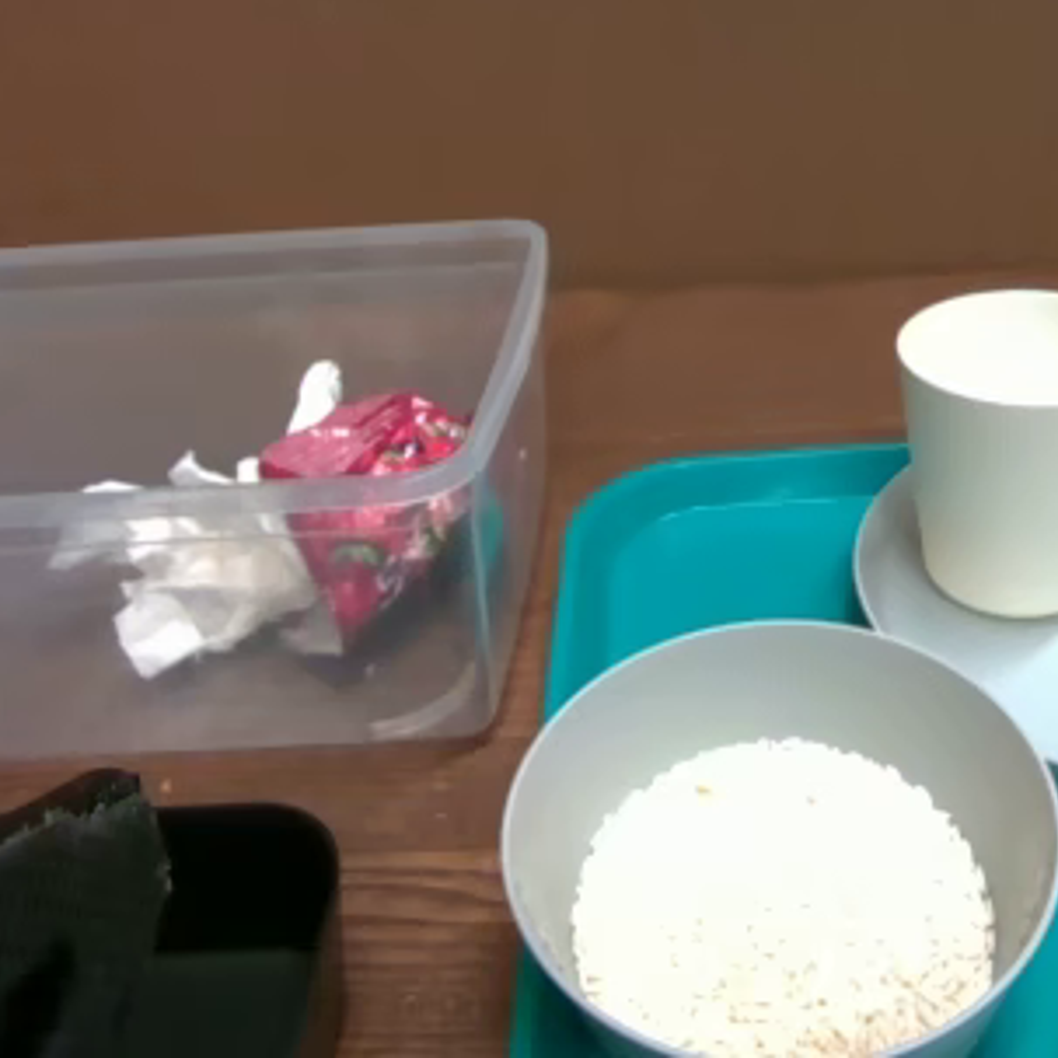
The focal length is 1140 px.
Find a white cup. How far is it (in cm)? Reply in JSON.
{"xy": [1028, 361], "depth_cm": 36.2}
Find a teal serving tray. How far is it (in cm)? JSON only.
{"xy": [710, 546], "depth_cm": 40.7}
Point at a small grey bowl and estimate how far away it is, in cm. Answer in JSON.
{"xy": [762, 679], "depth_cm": 30.0}
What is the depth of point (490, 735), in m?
0.34
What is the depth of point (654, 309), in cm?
60.0
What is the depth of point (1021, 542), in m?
0.33
